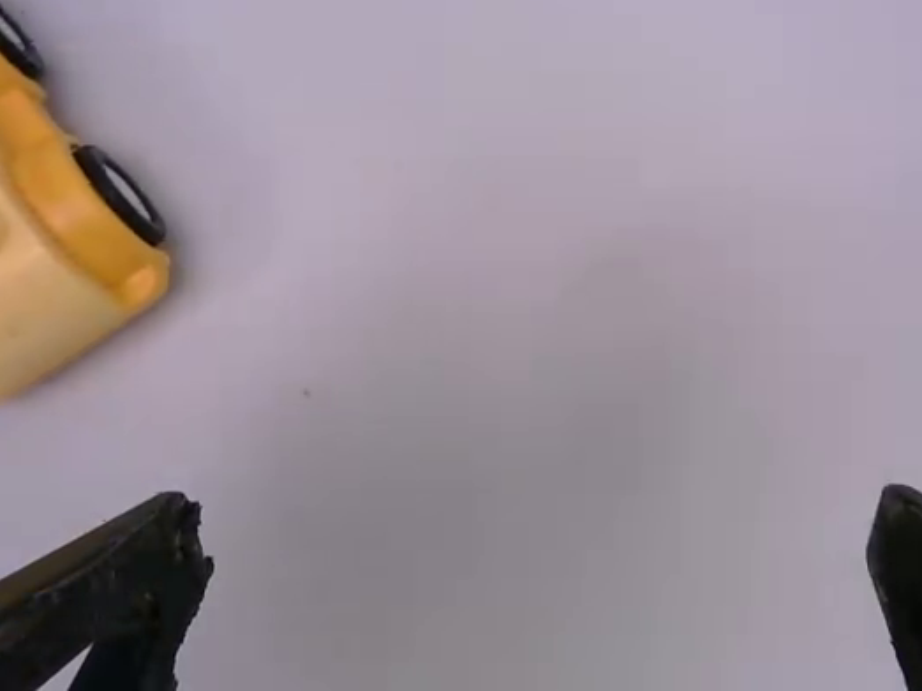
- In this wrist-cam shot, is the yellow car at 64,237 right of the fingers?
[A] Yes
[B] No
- [B]
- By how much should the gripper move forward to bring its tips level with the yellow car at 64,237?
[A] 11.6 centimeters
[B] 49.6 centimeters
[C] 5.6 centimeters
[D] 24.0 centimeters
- [C]
